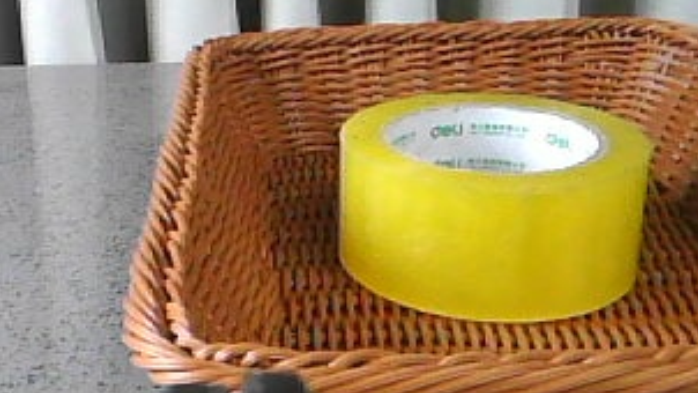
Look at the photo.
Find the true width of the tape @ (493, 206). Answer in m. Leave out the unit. 0.107
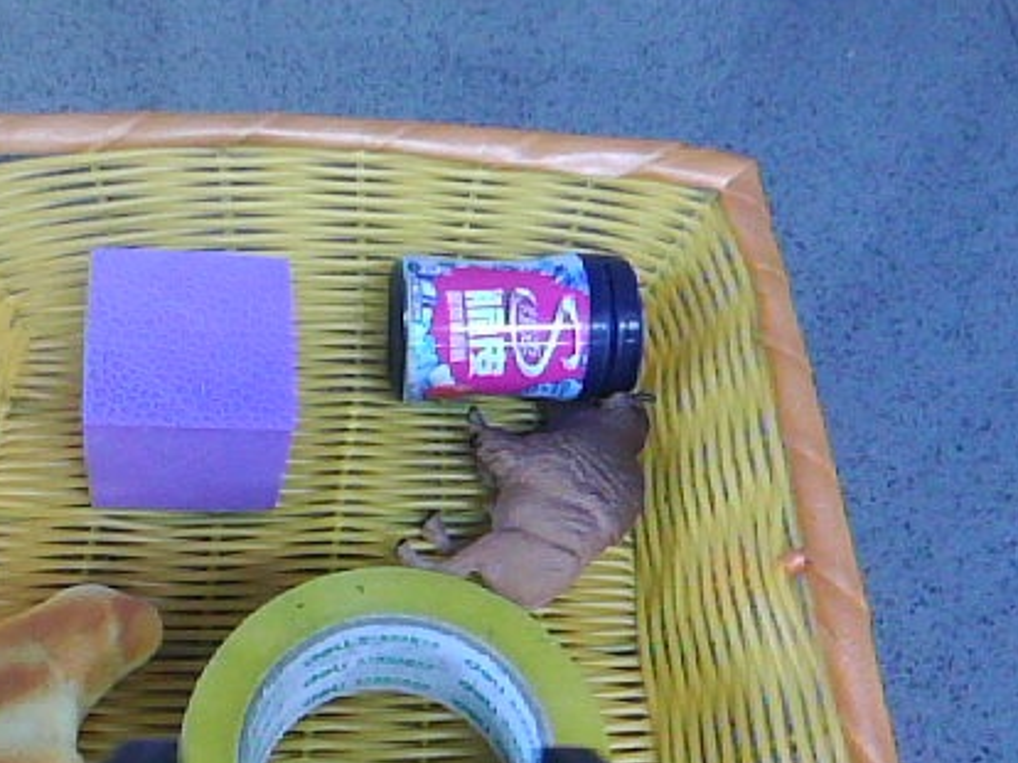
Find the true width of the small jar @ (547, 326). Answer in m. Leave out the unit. 0.043
